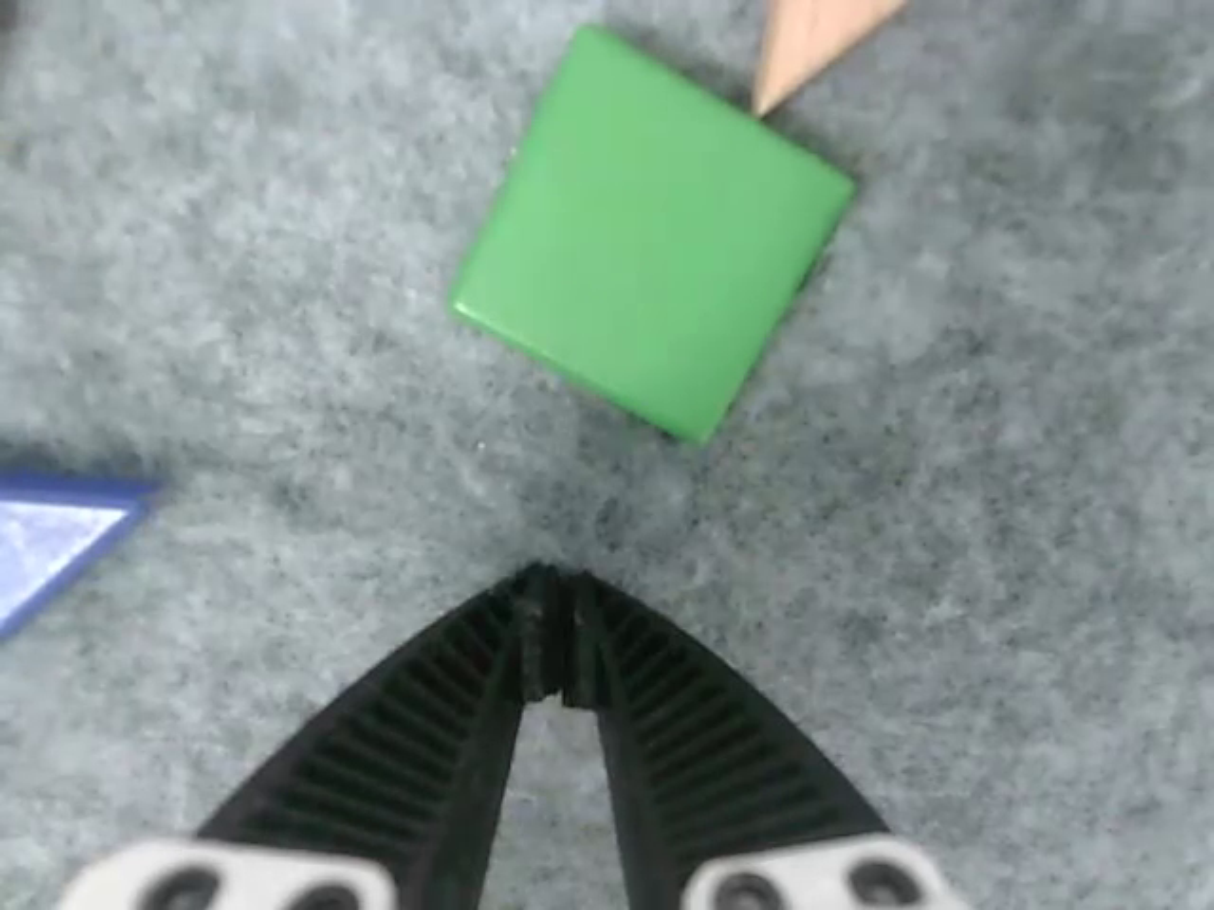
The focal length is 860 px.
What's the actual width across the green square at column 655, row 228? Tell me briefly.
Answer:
Maybe 1.4 inches.
